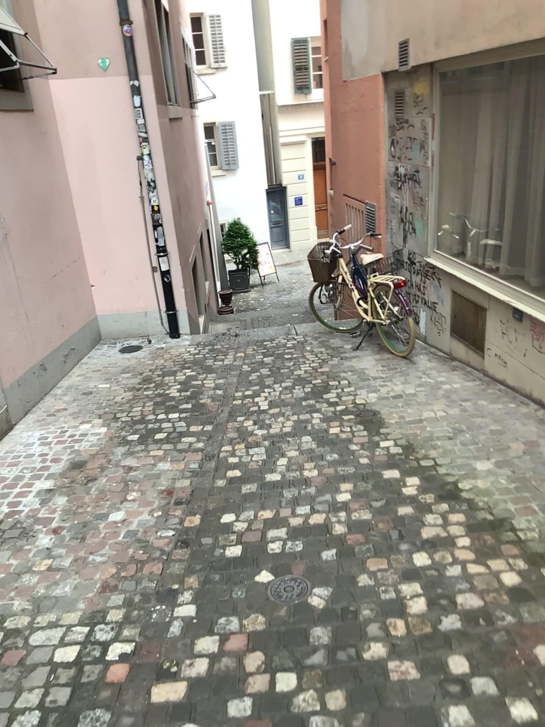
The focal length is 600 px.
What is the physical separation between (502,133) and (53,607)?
430 centimetres

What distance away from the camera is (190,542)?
2.96 m

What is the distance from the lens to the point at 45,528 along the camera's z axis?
321cm

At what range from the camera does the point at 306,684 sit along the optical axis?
6.61ft

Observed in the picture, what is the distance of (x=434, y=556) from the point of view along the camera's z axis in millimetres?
2607

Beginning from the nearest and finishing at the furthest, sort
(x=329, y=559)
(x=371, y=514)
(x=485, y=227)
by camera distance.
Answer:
(x=329, y=559) → (x=371, y=514) → (x=485, y=227)

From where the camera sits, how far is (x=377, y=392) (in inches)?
185

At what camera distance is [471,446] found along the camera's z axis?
3.63 m

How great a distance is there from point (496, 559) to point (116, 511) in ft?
6.46

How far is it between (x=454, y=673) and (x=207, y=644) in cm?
89

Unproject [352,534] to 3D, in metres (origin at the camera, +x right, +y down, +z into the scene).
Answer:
(0.38, 0.85, 2.86)

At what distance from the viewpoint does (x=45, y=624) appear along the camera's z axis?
245cm

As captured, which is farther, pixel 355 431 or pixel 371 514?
pixel 355 431

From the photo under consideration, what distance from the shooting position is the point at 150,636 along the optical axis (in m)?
2.34

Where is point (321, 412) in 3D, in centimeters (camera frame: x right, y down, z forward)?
(37, 42, 447)

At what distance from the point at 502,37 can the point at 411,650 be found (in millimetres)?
3695

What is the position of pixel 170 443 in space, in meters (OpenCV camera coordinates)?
(-0.70, 0.61, 4.17)

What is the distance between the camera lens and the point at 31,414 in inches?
197

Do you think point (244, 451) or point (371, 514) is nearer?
point (371, 514)

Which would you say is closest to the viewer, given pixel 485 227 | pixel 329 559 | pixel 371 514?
pixel 329 559

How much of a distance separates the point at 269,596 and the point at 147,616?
502 millimetres

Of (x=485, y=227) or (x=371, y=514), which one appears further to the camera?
(x=485, y=227)

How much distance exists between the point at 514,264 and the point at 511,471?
6.27 feet
